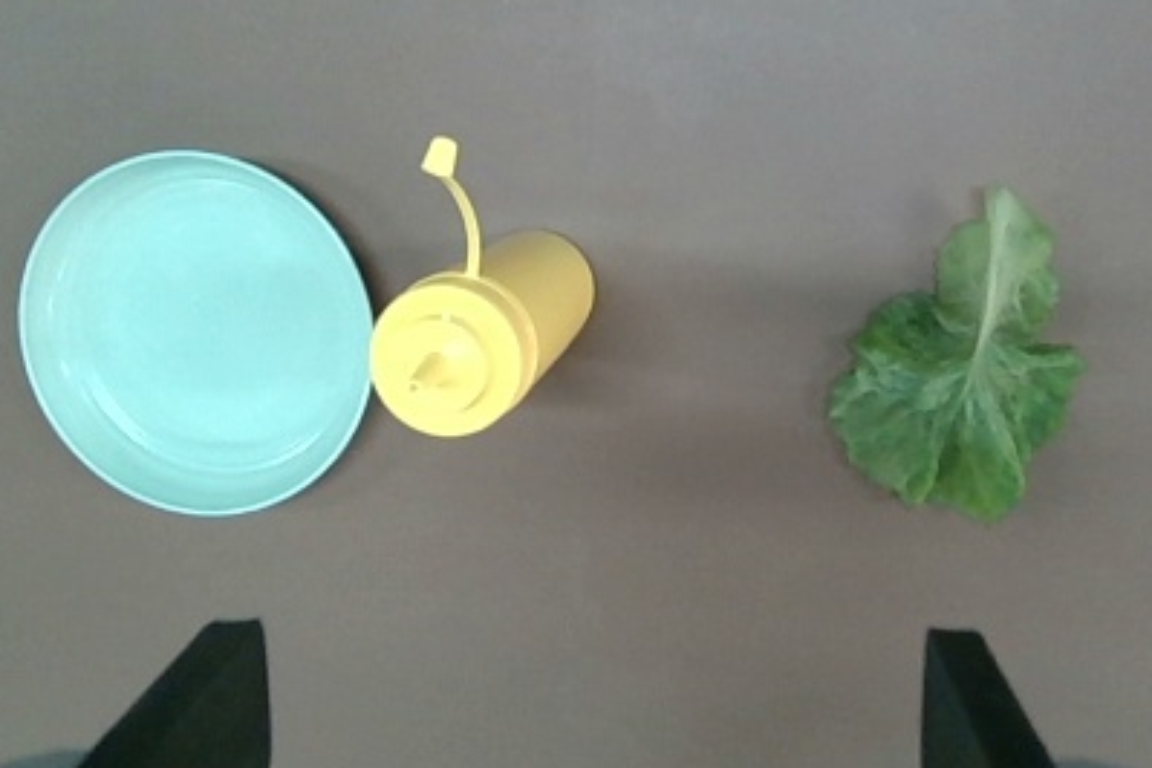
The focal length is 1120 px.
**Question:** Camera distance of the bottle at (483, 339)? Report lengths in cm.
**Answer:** I'd say 42.9 centimetres.

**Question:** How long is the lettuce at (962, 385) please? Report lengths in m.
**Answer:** 0.156 metres.

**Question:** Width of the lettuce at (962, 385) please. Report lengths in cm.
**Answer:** Looks like 10.8 centimetres.

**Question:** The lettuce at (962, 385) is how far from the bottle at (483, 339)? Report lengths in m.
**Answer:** It's about 0.257 metres.

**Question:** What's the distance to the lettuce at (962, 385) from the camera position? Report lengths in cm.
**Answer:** I'd estimate 56.3 centimetres.

